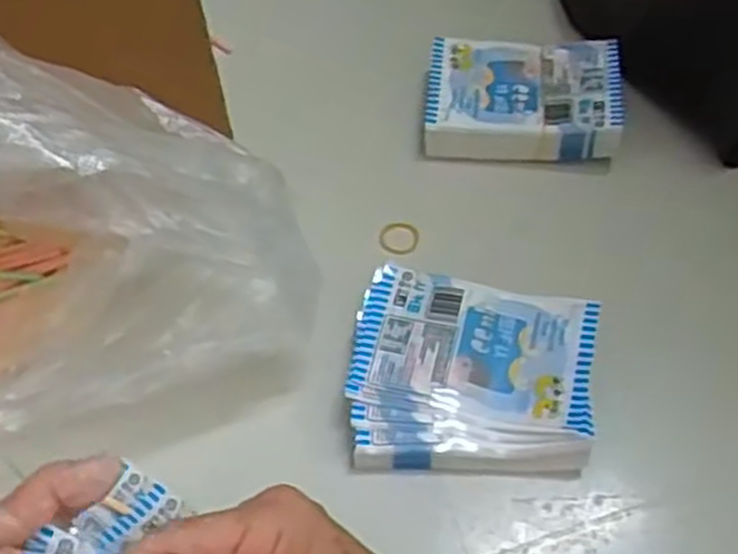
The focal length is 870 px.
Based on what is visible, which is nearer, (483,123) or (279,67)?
(483,123)

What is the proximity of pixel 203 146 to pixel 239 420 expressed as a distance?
14.4cm

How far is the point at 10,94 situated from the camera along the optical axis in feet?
0.898

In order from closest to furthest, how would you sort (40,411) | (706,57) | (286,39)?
1. (40,411)
2. (706,57)
3. (286,39)

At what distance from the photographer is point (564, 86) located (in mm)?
493

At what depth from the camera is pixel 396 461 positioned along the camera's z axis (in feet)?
1.305

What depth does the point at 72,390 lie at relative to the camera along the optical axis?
38.6 cm

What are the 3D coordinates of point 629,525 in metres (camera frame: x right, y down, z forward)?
(0.114, 0.109, 0.389)

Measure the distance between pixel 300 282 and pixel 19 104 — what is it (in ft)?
0.516

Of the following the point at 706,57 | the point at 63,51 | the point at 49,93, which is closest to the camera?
the point at 49,93

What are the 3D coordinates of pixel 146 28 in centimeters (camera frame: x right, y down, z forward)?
(-8.9, -10.0, 34.8)

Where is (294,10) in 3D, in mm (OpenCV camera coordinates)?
(-51, -183, 599)

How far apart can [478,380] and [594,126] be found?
6.32 inches

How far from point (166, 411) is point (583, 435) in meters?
0.187

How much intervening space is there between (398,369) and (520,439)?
0.063 m

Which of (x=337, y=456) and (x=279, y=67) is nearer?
(x=337, y=456)

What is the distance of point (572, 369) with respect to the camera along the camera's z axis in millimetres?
400

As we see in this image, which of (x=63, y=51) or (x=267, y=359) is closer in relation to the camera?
(x=63, y=51)

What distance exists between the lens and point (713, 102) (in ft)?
1.566

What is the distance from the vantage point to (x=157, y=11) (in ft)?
1.131

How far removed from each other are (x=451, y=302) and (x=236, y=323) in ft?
0.342

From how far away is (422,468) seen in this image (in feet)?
1.307

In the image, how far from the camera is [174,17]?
1.152ft
